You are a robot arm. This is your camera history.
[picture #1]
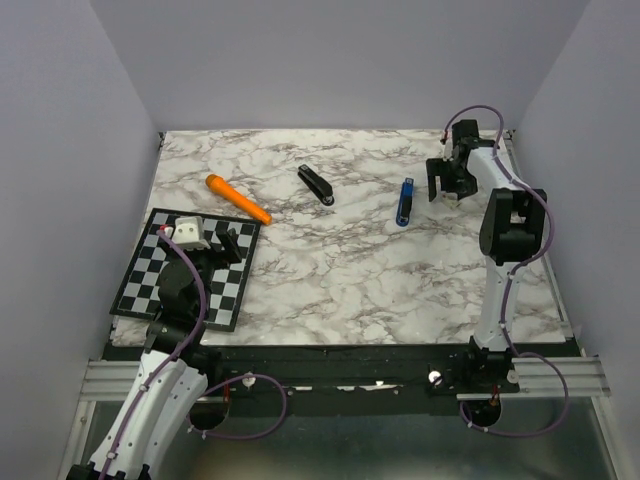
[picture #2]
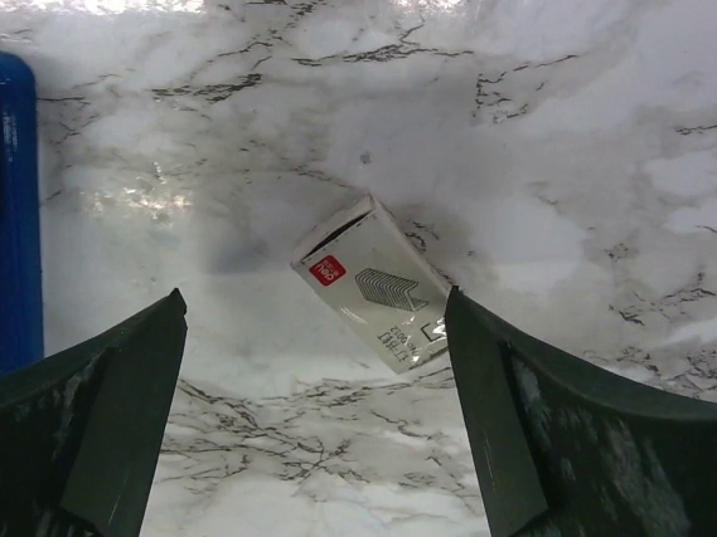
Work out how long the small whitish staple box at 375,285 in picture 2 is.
5.7 cm.
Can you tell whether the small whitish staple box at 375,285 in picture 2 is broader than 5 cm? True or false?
False.
